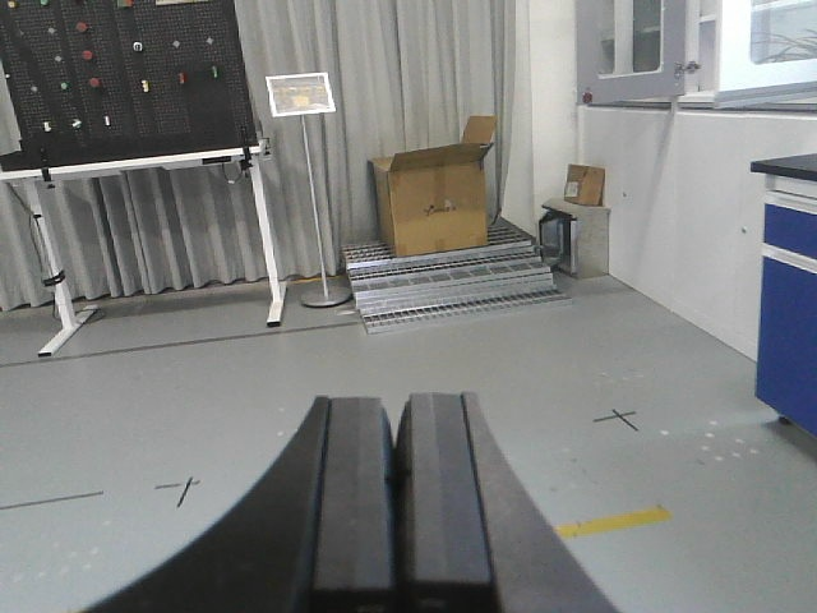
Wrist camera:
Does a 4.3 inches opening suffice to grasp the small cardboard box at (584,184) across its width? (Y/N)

N

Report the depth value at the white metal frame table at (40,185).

About 120.2 inches.

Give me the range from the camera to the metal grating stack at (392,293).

The depth is 116.6 inches.

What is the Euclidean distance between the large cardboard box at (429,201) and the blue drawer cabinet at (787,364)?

Straight line: 70.2 inches.

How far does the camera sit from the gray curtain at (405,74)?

The gray curtain at (405,74) sits about 139.6 inches away.

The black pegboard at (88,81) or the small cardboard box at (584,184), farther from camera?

The small cardboard box lies farther out.

